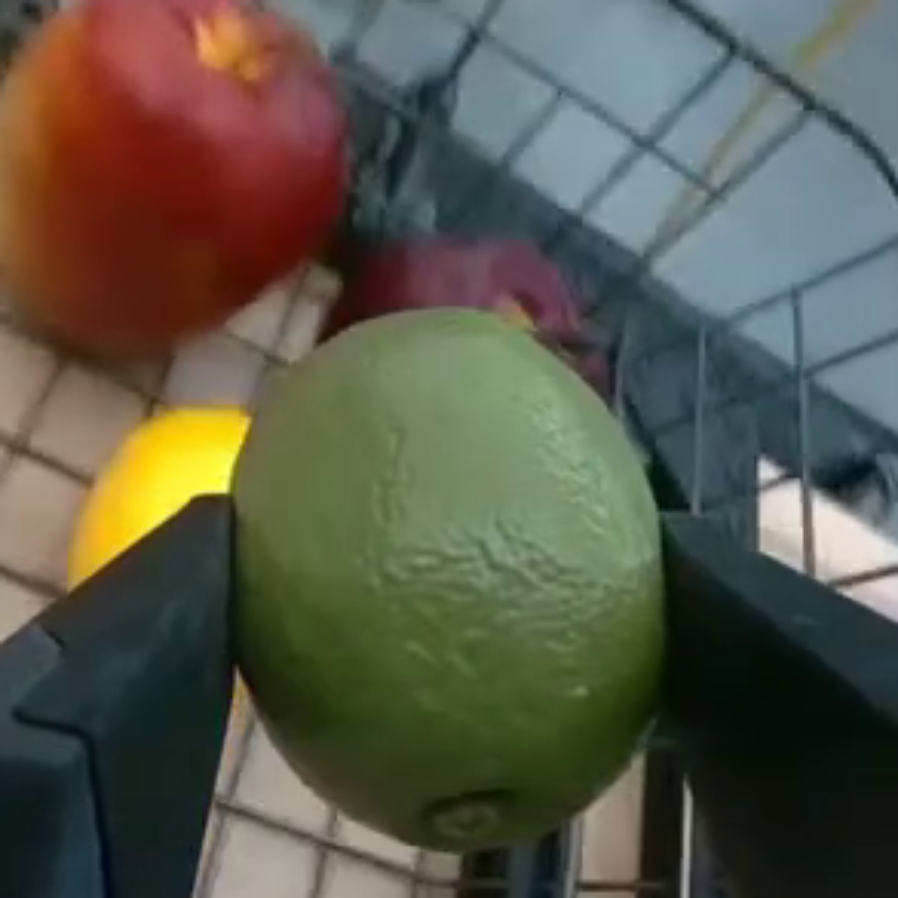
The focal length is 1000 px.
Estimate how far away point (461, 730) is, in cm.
8.7
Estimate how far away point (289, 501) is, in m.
0.097
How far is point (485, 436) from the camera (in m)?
0.095
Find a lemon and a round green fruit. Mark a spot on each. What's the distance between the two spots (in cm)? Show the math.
Lemon: at (154, 488), depth ≈ 19.0 cm
Round green fruit: at (452, 577), depth ≈ 8.9 cm
Difference in the image plane ≈ 4.9 cm
Depth difference = 19.0 − 8.9 = 10.1 cm
Straight-line distance = √(difference in the image plane² + depth difference²) = √(4.9² + 10.1²) = 11.2 cm
